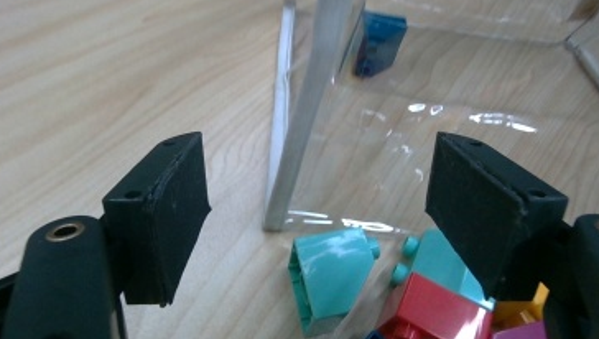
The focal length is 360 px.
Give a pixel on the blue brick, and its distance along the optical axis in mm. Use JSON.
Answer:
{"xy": [377, 43], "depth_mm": 230}

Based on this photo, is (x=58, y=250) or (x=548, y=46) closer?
(x=58, y=250)

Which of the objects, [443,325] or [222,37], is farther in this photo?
[222,37]

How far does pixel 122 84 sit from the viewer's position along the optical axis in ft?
0.74

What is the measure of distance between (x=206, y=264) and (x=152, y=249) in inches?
3.64

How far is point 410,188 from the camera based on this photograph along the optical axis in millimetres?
197

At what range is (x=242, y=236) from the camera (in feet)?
0.56

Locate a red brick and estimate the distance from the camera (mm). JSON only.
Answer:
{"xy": [435, 320], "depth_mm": 126}

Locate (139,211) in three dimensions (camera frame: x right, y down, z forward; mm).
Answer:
(-32, 8, 71)

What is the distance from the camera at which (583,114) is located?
25.2 cm

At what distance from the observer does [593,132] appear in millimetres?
240

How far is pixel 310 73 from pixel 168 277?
0.217ft

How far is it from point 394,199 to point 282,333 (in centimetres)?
8.9

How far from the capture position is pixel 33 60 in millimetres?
230

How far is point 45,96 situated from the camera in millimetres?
212

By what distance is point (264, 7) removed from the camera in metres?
0.29

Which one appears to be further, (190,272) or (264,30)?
(264,30)

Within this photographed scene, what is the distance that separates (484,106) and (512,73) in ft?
0.18

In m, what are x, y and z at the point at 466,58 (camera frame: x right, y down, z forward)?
(0.129, -0.086, 0.277)

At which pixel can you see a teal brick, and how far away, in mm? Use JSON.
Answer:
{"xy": [331, 277], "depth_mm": 131}
